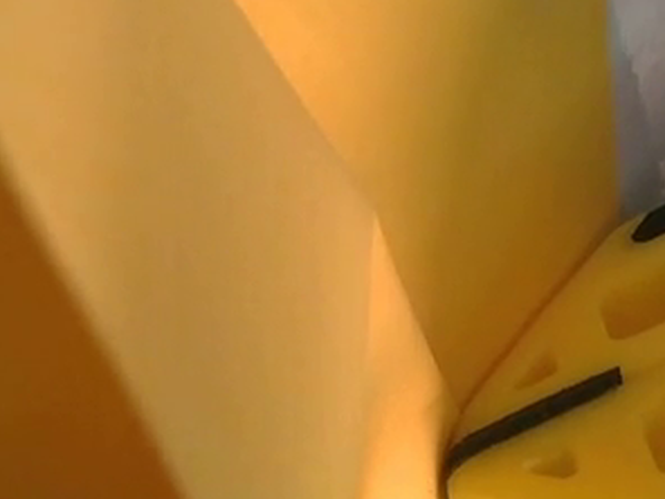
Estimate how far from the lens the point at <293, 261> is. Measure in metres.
0.072 metres

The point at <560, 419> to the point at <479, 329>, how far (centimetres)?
1.6 centimetres

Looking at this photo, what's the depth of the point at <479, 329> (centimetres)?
10.5 centimetres

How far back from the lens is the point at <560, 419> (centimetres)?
9.3 centimetres

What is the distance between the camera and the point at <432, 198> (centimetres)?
9.7 centimetres

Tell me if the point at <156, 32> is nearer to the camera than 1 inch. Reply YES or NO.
NO

